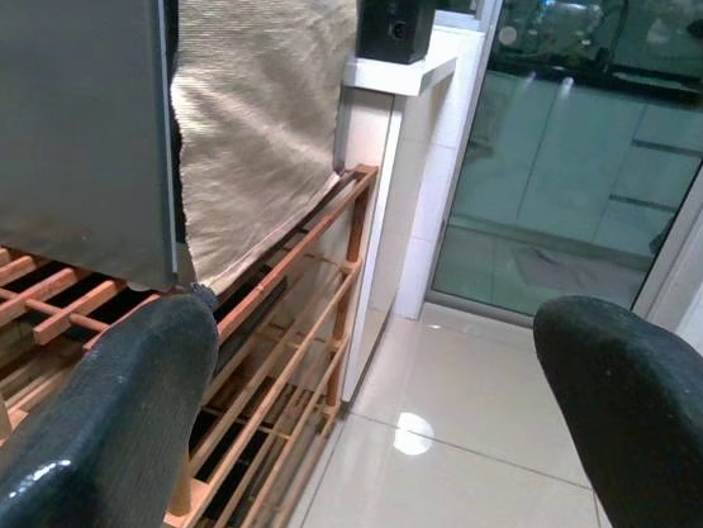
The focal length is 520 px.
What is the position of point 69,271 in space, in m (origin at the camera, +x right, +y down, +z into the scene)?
(-0.220, 0.006, 0.392)

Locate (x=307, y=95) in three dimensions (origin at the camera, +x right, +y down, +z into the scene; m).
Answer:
(-0.041, -0.155, 0.472)

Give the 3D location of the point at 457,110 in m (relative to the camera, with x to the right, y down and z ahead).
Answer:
(0.240, -0.347, 1.169)

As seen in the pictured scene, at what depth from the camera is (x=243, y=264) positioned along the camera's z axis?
1.421 feet

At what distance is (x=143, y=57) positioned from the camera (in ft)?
0.930

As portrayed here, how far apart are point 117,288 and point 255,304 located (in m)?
0.114

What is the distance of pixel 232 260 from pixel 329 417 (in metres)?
0.649

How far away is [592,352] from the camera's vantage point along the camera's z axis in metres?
0.083

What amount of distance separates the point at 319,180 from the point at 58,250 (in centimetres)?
28.9

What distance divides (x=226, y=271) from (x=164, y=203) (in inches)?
3.80

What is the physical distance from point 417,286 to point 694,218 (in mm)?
676

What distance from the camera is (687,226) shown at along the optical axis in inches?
48.40

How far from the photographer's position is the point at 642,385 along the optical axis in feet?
0.233

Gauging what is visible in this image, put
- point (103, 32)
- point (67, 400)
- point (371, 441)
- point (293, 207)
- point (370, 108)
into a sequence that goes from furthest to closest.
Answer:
point (371, 441)
point (370, 108)
point (293, 207)
point (103, 32)
point (67, 400)

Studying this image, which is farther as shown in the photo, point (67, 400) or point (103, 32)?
point (103, 32)

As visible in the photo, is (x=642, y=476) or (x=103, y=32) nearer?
(x=642, y=476)

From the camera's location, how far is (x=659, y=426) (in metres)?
0.067

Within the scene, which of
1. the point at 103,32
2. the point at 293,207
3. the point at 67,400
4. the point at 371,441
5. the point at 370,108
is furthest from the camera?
the point at 371,441

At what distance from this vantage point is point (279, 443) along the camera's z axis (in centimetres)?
78.5

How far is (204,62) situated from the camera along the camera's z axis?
314mm

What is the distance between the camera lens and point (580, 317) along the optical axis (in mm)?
89

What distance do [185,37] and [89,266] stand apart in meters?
0.183

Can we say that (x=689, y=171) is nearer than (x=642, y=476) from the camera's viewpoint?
No
